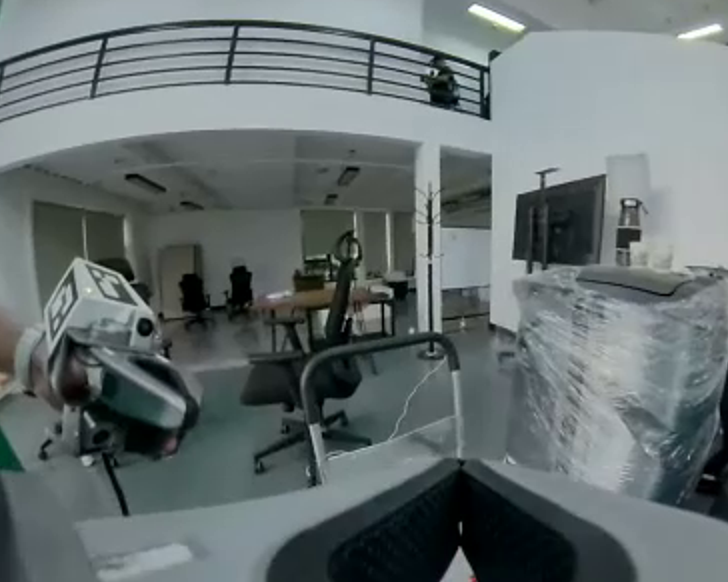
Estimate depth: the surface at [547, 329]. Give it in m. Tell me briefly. Maybe 0.81 m.
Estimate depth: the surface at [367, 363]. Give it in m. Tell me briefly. Maybe 3.06 m.
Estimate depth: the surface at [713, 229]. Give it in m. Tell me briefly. Maybe 1.06 m.
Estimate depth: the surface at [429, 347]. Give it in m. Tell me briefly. Maybe 3.00 m.
